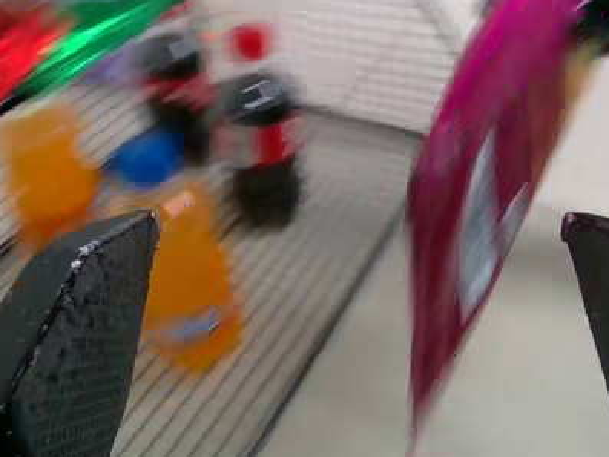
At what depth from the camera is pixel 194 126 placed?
479 mm

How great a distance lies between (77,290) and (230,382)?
314 millimetres

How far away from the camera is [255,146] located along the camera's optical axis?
16.13 inches

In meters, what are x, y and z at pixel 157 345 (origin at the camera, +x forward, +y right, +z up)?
(0.359, -0.086, -0.068)

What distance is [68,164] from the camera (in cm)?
39.1

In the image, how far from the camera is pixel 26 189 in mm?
384

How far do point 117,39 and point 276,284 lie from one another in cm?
22.6

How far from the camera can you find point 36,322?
2.53 inches

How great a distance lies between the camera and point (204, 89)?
0.466 meters

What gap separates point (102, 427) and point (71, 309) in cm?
1.7

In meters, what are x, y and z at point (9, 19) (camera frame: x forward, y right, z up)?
(0.210, -0.105, 0.075)

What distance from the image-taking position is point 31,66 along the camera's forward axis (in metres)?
0.207

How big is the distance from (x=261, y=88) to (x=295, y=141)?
4.9 cm

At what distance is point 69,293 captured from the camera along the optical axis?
0.069 meters

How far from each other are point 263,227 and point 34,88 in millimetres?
258

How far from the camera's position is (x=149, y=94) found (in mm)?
465

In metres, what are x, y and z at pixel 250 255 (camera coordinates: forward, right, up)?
(0.441, -0.039, -0.019)

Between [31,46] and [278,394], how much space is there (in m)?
0.237
